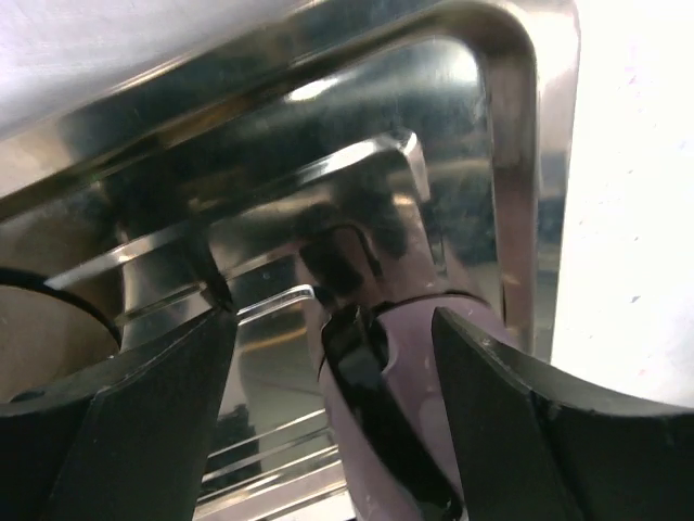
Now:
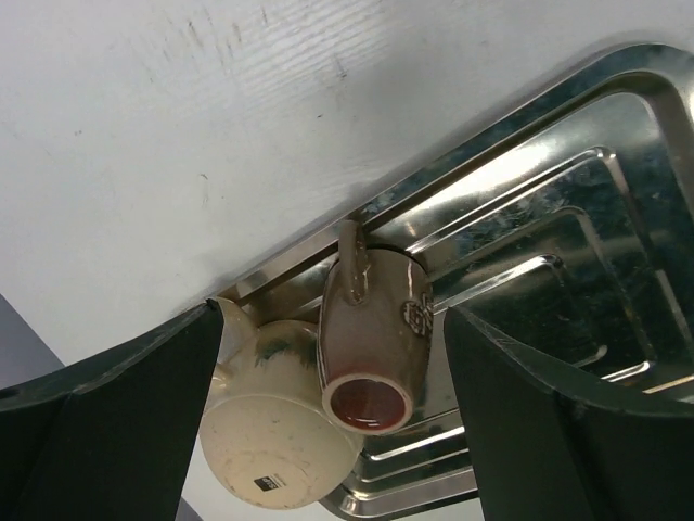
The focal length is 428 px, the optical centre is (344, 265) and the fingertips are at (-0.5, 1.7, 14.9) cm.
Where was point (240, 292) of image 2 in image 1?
out of view
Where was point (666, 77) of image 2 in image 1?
[517, 17]
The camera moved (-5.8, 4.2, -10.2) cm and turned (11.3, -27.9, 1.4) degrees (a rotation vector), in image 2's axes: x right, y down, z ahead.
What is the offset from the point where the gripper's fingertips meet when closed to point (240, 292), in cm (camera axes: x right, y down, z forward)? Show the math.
Match in image 1: out of view, so can't triangulate
Depth ~ 26.9 cm
Right of the camera = (x - centre x) * depth / focal length = (240 - 344) * 26.9 / 428 = -6.5 cm
Down from the camera = (y - centre y) * depth / focal length = (292 - 265) * 26.9 / 428 = 1.7 cm
From the fingertips = (right, down, depth) - fingertips = (-6.5, 1.7, 26.9) - (-0.5, 1.7, 14.9) = (-6.0, 0.0, 12.0) cm
Between the fingers? no
